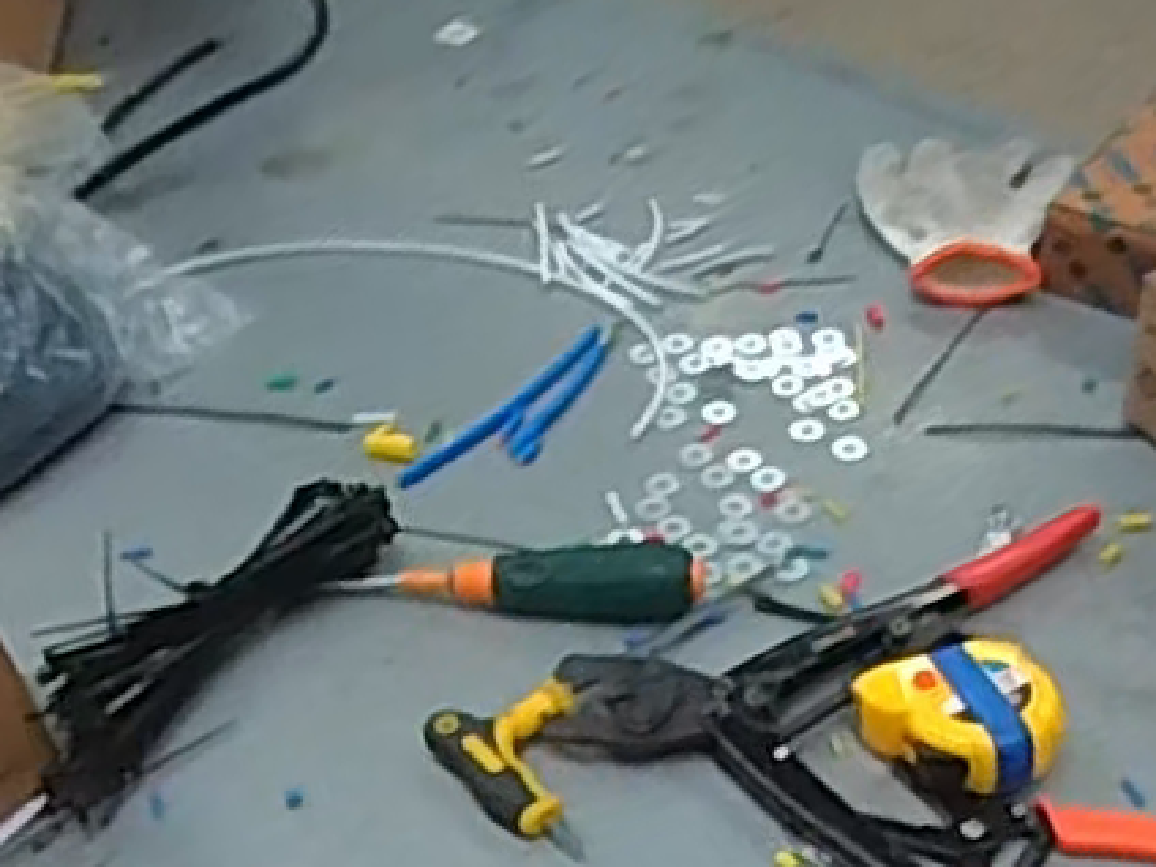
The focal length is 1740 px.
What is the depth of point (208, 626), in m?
0.712
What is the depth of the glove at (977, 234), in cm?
98.4
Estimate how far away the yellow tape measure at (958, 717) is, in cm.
68.9
